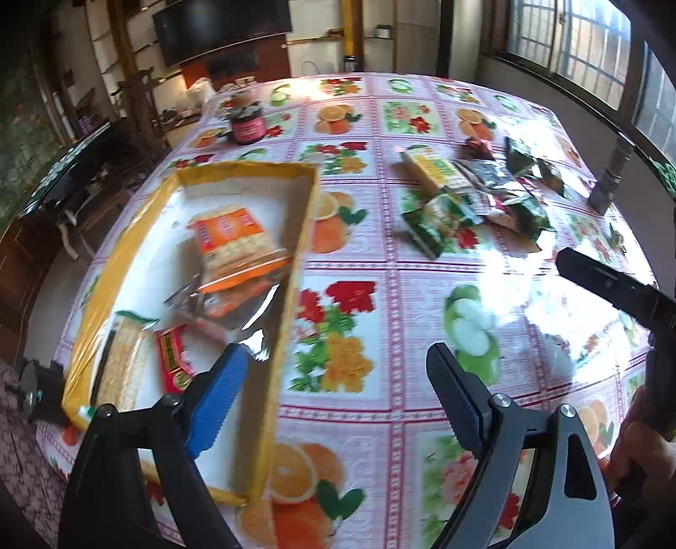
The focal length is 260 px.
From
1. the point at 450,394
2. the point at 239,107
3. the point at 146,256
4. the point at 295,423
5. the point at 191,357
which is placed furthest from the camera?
the point at 239,107

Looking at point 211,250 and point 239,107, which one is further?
point 239,107

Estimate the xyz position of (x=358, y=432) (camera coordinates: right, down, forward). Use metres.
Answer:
(0.015, 0.097, 0.144)

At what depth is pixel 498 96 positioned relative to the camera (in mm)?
390

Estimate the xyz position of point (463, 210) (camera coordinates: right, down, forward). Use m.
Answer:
(0.121, -0.065, 0.218)

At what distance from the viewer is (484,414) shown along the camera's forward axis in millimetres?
63

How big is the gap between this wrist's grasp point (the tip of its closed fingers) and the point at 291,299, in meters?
0.047

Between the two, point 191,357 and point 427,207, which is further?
point 427,207

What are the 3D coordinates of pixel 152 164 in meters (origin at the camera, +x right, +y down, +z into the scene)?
(-1.053, -0.657, 1.113)

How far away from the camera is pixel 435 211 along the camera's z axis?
0.219 m

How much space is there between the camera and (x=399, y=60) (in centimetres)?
150.7

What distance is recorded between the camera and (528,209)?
0.206 metres

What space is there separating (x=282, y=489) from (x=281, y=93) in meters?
0.614

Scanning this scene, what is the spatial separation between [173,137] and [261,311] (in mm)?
2467

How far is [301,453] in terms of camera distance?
0.137 meters

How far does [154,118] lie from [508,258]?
1.847 m

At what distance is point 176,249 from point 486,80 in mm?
2203

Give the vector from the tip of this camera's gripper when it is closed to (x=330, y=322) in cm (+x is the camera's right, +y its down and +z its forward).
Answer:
(-0.4, -0.3, 6.0)

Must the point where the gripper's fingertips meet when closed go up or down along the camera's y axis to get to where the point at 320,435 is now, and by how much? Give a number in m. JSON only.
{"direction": "down", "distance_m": 0.065}

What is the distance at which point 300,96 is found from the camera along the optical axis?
16.52 inches

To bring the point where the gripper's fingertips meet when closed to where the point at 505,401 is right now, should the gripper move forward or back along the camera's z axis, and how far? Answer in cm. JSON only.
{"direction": "back", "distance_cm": 6.4}

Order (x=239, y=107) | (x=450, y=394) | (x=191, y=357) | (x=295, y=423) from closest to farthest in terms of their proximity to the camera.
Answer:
(x=450, y=394)
(x=295, y=423)
(x=191, y=357)
(x=239, y=107)

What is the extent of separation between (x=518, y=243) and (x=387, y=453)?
0.235 m

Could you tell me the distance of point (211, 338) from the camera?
0.182 metres

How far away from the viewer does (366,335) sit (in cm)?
18.3

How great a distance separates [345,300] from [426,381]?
8.6 cm

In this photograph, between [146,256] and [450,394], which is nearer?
[450,394]
